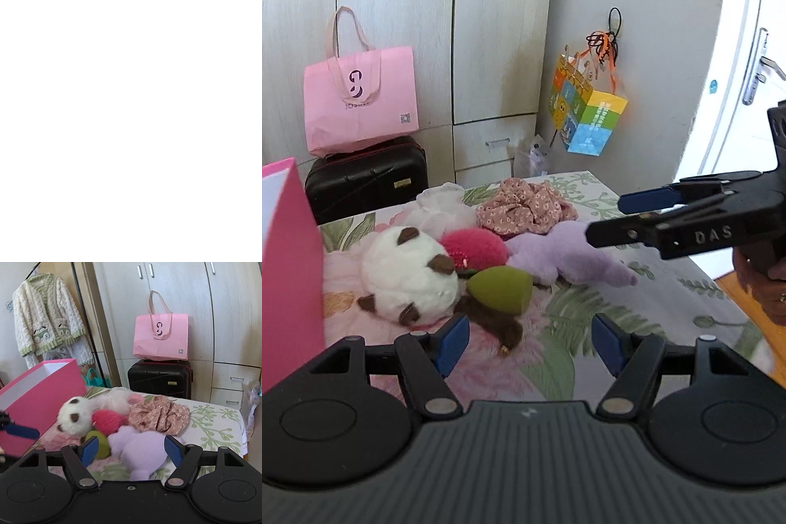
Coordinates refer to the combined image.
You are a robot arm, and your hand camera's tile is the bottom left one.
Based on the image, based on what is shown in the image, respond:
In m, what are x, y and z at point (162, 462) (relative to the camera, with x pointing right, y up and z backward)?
(0.043, -0.091, -0.182)

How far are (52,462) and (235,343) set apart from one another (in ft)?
3.177

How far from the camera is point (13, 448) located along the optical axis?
0.233 meters

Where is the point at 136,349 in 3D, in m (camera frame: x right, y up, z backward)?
(0.032, 0.253, -0.848)

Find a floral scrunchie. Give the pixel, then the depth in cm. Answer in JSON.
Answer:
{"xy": [158, 417], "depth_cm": 24.0}

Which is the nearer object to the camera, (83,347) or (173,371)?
(173,371)

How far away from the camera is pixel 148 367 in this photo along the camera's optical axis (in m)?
0.836

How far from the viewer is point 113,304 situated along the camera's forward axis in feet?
2.880

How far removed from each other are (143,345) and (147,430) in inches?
26.99

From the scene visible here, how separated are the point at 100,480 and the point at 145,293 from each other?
93.9cm

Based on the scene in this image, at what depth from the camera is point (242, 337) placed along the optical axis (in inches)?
25.59

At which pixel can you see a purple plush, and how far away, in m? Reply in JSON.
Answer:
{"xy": [142, 447], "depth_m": 0.193}

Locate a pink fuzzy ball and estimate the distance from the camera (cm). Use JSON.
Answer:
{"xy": [108, 420], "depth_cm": 25.5}

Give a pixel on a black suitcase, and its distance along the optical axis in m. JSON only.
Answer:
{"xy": [160, 379], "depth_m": 0.789}

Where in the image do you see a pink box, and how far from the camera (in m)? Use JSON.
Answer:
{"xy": [38, 394], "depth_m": 0.286}

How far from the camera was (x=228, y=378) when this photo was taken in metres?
0.826

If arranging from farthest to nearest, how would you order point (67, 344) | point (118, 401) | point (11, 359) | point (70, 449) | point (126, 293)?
1. point (11, 359)
2. point (67, 344)
3. point (126, 293)
4. point (118, 401)
5. point (70, 449)

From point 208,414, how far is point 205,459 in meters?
0.224

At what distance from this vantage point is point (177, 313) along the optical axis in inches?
29.86

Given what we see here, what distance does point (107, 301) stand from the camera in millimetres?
881

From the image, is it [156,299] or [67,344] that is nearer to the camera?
[156,299]

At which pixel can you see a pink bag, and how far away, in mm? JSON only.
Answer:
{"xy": [160, 338], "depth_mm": 770}

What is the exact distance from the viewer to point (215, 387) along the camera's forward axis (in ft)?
2.972
